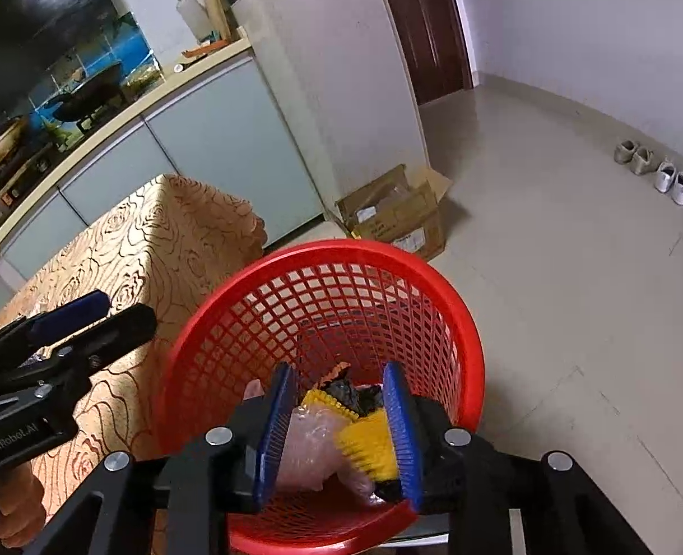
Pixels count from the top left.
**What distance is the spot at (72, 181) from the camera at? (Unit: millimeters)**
808 millimeters

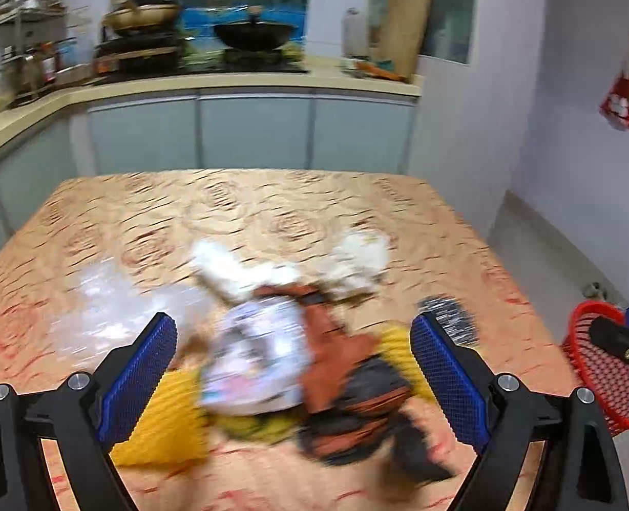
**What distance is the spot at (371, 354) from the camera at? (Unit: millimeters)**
160 millimeters

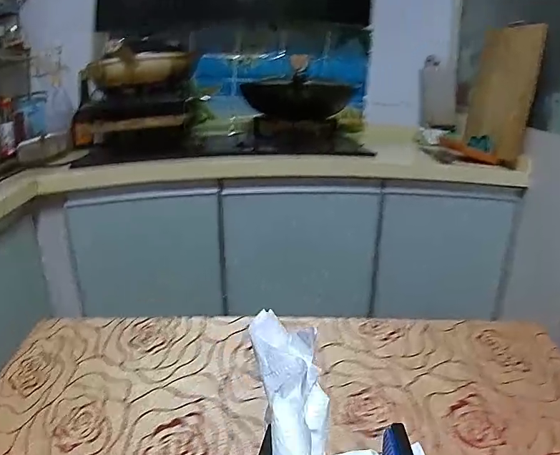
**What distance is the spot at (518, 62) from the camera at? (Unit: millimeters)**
985 millimeters

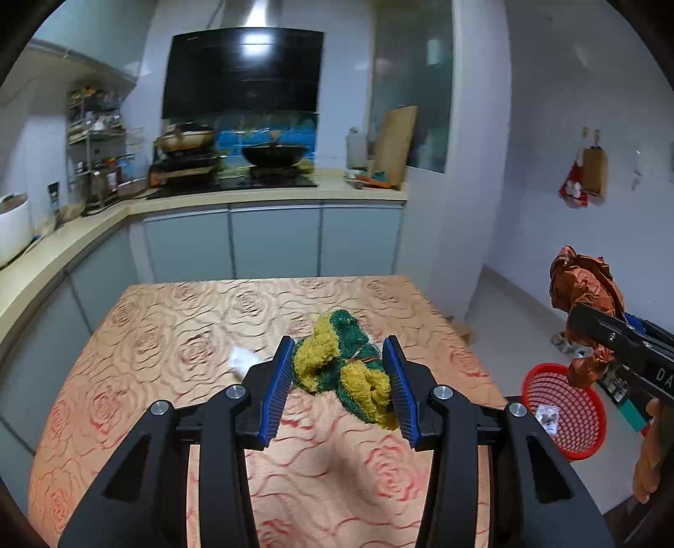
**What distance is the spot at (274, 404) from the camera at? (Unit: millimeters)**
77 millimeters

